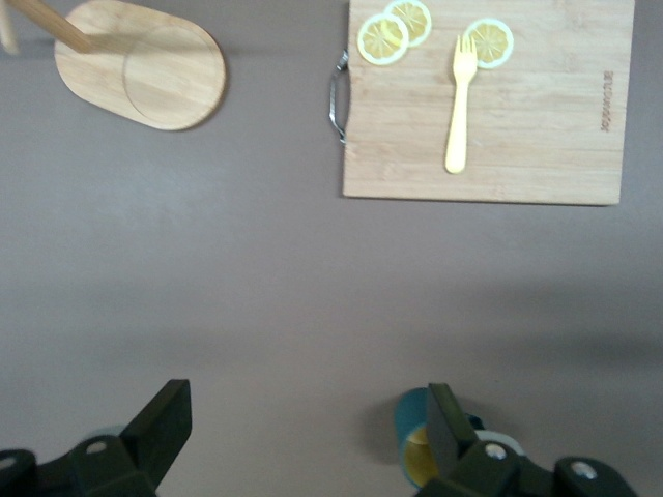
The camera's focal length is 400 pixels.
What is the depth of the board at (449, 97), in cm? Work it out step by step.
Physical size ≈ 35.0 cm
Opposite edges: (331, 93), (626, 103)
Apparent size = sqrt((626 - 331)^2 + (103 - 93)^2) = 295 px
Distance from the camera = focal length * physical size / apparent size = 400 * 35.0 / 295 = 47.5 cm
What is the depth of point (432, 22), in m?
0.471
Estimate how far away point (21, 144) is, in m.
0.516
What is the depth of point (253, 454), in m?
0.523
